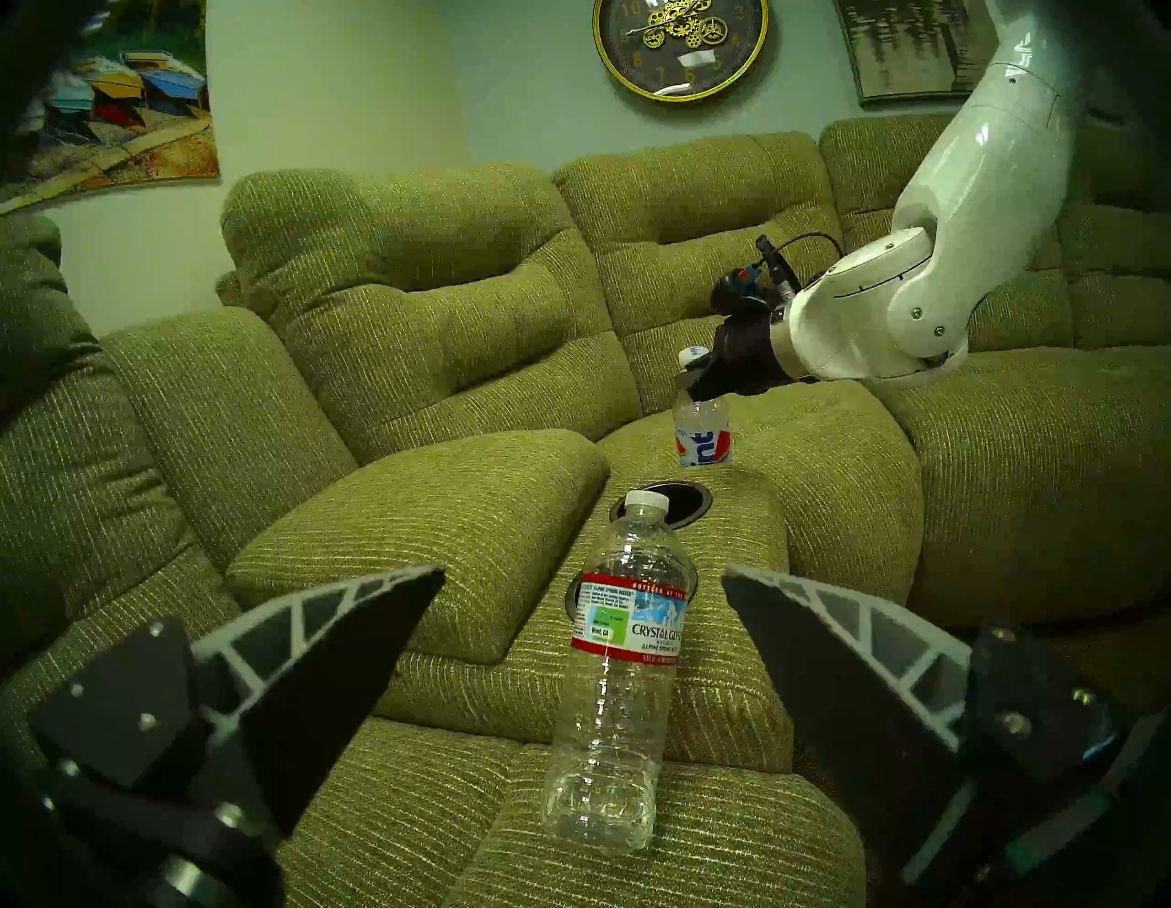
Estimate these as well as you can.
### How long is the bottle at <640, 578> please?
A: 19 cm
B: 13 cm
A

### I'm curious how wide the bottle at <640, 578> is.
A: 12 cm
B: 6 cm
B

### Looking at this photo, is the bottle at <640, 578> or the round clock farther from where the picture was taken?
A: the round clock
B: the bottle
A

